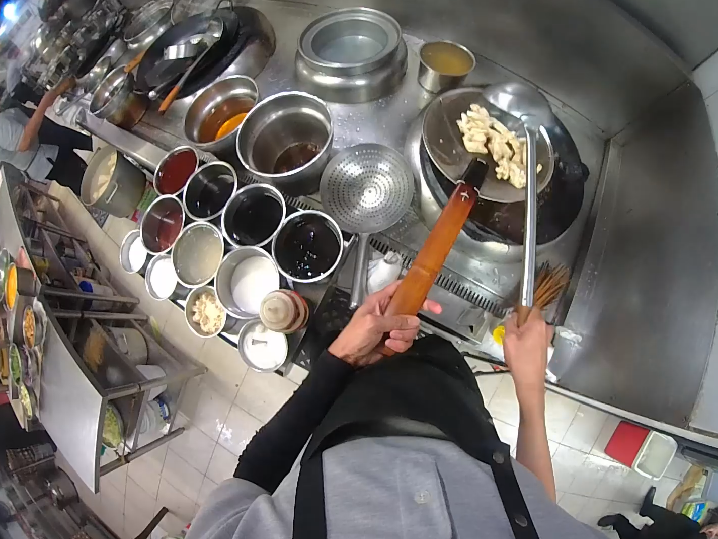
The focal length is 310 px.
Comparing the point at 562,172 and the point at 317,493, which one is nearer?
the point at 317,493

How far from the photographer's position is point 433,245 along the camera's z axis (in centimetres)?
48.9

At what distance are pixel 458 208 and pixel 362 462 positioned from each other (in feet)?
1.399

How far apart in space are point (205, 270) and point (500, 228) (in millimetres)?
717

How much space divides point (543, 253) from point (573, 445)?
4.849 ft

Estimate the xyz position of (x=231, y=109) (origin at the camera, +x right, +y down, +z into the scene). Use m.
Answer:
(-0.405, -0.485, 0.802)

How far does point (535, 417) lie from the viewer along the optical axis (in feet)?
1.182

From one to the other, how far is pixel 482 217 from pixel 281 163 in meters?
0.604

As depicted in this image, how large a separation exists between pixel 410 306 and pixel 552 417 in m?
1.598

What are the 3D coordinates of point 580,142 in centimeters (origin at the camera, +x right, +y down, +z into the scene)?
(79.3, -48.2, 85.1)

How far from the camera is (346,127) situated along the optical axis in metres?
0.893

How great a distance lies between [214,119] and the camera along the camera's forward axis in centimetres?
78.8

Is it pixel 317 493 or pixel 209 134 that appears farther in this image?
pixel 209 134

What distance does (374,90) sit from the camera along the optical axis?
87.9 centimetres

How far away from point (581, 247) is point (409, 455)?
2.844 feet

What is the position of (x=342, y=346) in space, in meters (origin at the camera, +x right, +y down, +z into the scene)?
(-0.024, 0.107, 0.424)

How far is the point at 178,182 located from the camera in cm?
75.1

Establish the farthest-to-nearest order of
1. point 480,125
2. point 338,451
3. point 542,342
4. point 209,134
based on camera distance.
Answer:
point 209,134 > point 480,125 > point 542,342 > point 338,451

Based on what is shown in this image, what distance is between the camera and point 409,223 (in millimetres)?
847

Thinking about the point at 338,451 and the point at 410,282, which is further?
the point at 410,282

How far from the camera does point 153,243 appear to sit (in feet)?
2.485

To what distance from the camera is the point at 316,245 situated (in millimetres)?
722

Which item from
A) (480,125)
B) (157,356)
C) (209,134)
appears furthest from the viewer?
(157,356)
